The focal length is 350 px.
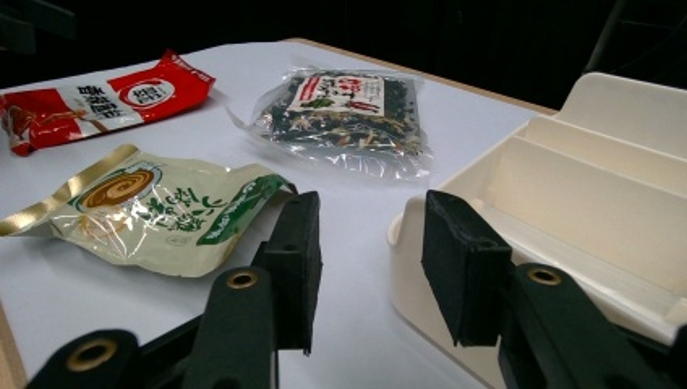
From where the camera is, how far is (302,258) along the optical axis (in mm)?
73

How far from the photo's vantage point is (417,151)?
314 millimetres

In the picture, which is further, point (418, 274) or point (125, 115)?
point (125, 115)

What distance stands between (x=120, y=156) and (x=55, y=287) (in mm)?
130

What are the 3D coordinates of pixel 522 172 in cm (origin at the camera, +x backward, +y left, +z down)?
(-24.4, -12.5, -1.5)

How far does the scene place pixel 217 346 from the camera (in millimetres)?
53

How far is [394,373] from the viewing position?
17.6 centimetres

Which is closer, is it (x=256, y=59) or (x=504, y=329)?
(x=504, y=329)

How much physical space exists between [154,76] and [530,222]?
1.578 ft

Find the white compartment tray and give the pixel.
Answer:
(582, 201)

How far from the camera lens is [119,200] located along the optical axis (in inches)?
9.83

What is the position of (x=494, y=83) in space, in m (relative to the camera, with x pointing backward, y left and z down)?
(-2.083, -0.902, -0.660)

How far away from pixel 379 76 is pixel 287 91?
13.0cm

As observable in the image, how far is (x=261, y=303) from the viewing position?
2.47 inches

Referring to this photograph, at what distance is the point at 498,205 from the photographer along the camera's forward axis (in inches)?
10.62

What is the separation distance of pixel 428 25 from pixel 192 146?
1449mm

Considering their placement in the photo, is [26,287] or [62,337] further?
[26,287]

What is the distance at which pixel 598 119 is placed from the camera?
0.860 feet
